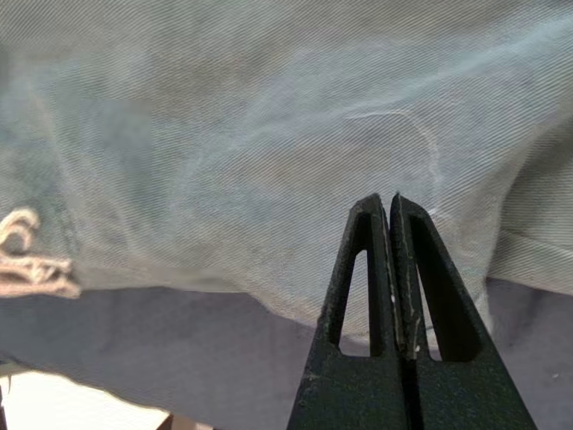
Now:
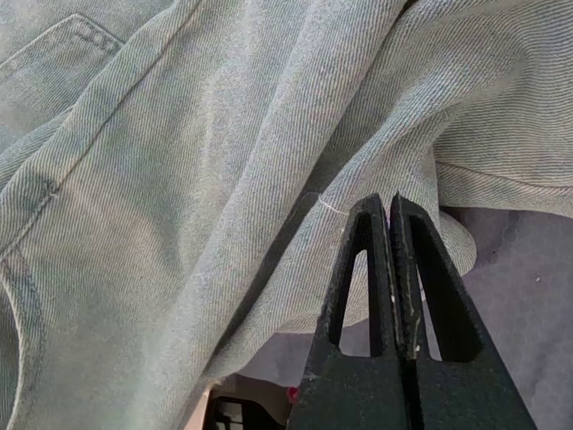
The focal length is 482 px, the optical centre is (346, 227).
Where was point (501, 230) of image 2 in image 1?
[518, 324]
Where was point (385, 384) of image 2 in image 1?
on the gripper
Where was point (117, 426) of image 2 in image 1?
out of view
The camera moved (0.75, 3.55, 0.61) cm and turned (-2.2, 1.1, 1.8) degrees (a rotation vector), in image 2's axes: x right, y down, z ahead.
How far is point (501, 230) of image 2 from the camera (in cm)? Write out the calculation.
Same point in image 1: (518, 324)
Lens distortion: small
Without the rotation = (518, 324) rotated by (2.2, -1.1, -1.8) degrees = (509, 299)
Disparity in y = 299 - 230 = 69 px
Pixels from centre = 299 - 227 = 72 px
Depth = (focal length · move down - pixels from centre · move ahead) / disparity = (482 · 3.55 - 72 · 0.61) / 69 = (1711.1 - 43.92) / 69 = 1667.18 / 69 = 24.2 cm
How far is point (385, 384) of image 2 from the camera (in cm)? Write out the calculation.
Same point in image 1: it moves with the camera, so can't triangulate
Estimated depth ≈ 8.0 cm
